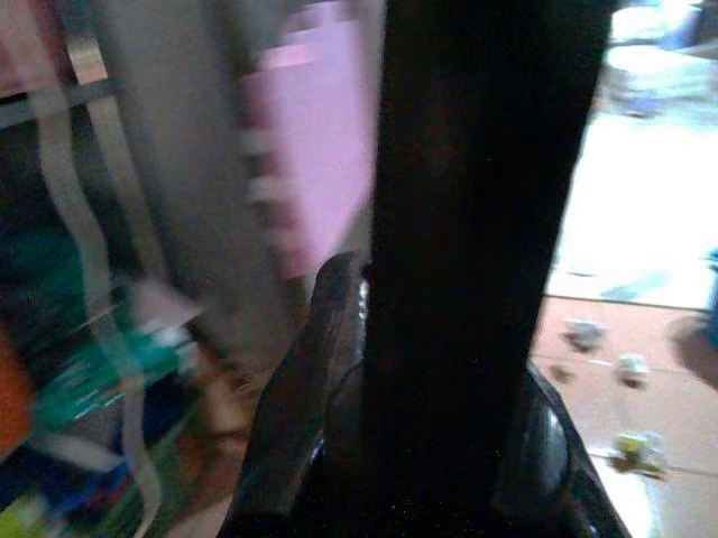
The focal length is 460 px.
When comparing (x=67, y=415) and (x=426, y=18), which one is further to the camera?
(x=67, y=415)

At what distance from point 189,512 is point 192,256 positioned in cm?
51.5

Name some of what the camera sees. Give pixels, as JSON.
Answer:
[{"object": "dark handle", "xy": [472, 223]}]

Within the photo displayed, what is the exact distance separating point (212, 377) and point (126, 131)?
1.566 feet

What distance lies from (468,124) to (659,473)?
1.16m

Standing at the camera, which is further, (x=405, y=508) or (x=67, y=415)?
(x=67, y=415)

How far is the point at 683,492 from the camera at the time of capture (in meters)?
0.90

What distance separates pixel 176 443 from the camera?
0.83 m

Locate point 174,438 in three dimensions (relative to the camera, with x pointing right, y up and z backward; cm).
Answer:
(-33.7, -30.6, -81.4)

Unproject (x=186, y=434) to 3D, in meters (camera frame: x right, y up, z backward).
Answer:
(-0.330, -0.312, -0.852)

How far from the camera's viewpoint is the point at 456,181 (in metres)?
0.05

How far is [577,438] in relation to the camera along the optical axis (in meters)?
0.08

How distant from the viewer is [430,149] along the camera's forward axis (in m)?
0.05

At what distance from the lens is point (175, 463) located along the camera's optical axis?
0.83 m

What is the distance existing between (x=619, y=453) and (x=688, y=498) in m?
0.13

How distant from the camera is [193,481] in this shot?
2.959ft

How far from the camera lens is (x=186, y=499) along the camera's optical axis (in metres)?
0.90

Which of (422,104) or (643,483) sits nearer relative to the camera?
(422,104)
